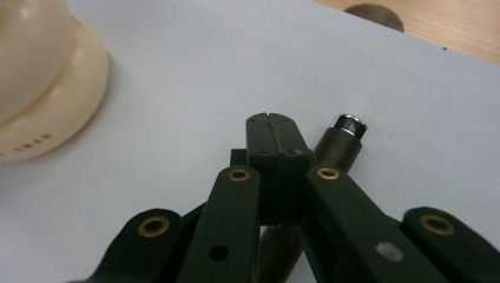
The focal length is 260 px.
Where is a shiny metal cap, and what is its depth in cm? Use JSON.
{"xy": [349, 123], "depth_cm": 12.4}
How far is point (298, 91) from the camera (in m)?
0.151
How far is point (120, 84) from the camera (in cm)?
16.7
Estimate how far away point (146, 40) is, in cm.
17.9
